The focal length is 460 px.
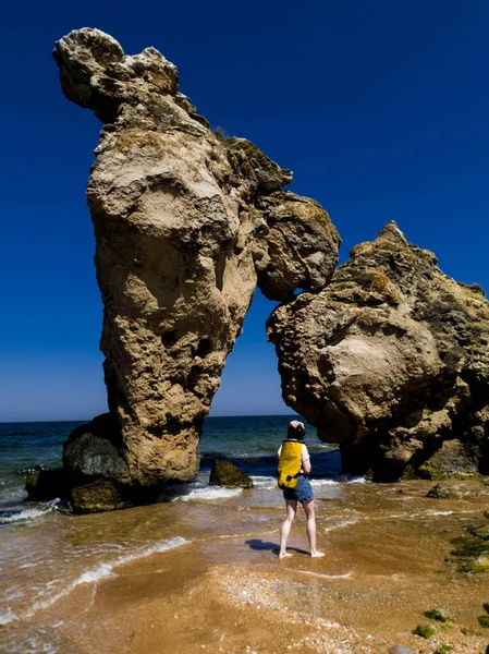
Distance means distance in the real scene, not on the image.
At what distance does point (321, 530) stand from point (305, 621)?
13.5 feet

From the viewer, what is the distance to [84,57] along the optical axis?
1203 centimetres

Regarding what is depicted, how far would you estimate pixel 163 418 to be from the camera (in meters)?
11.8

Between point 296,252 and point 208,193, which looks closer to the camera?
point 208,193

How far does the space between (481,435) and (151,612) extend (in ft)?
47.7

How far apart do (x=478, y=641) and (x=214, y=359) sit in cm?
928

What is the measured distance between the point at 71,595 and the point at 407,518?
274 inches

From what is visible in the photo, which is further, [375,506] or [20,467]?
[20,467]

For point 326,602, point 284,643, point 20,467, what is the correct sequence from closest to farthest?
point 284,643
point 326,602
point 20,467

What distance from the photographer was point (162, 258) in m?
11.3

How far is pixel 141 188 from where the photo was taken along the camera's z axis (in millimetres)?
10797

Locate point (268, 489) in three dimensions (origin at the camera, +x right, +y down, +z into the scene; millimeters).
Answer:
(712, 4835, 13672)

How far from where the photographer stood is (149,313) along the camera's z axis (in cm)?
1136

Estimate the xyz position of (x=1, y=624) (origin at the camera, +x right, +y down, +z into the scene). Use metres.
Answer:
(-2.71, 3.31, 5.13)

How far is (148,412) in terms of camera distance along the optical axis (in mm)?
11602

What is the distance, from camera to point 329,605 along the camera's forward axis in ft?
16.6

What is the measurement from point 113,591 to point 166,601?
95cm

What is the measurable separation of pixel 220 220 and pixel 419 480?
36.3 ft

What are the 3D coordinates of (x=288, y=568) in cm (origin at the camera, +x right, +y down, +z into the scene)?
(59, 328, 626)

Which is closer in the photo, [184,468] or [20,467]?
[184,468]

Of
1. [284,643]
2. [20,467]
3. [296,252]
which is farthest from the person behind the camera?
[20,467]

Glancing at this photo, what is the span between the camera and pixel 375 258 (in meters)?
17.3

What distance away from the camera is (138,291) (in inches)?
440
